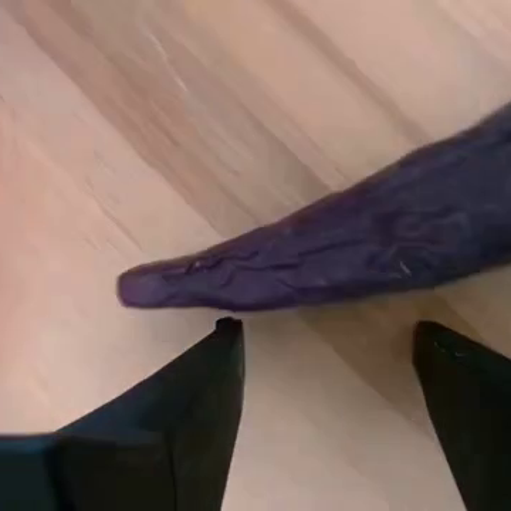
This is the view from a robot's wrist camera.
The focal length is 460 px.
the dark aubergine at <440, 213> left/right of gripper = right
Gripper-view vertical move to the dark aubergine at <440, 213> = up
